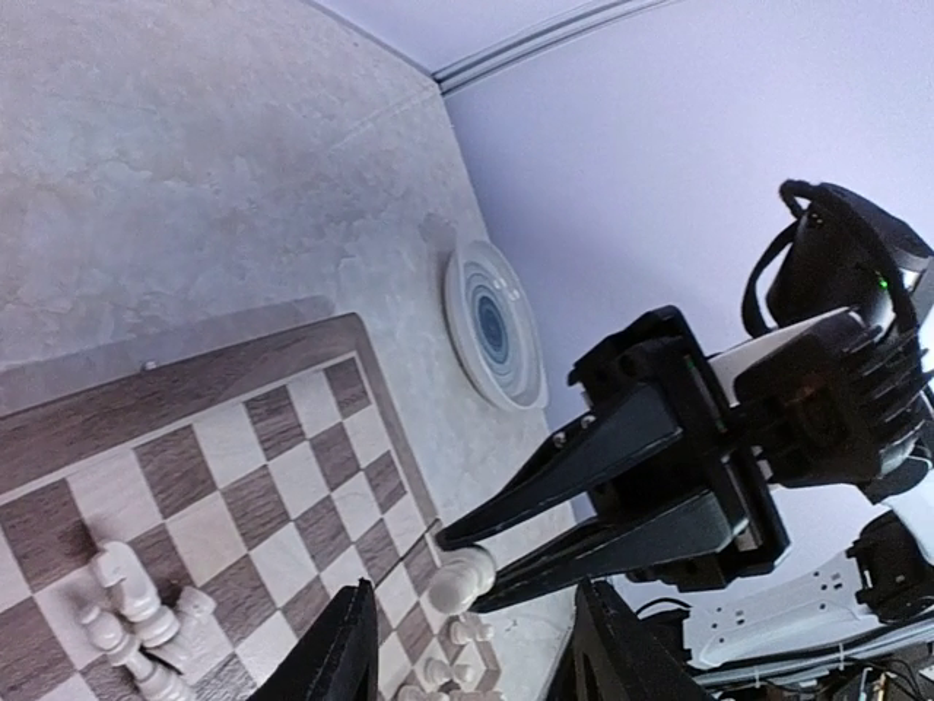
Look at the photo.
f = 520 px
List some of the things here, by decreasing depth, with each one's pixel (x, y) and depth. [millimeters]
- white plate: [489, 314]; 549 mm
- checkered chess board: [269, 501]; 213 mm

